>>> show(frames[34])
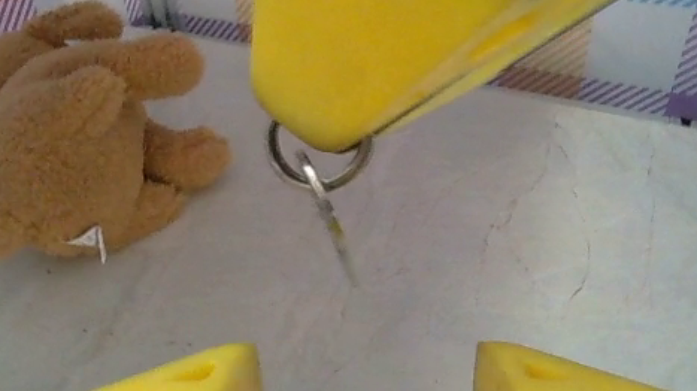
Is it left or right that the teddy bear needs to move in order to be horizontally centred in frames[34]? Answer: right
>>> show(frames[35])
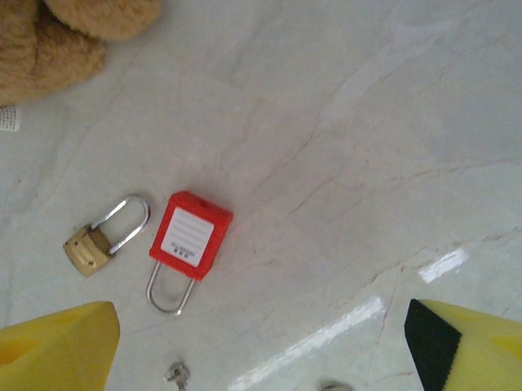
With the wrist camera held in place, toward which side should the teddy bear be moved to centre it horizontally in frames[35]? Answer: right
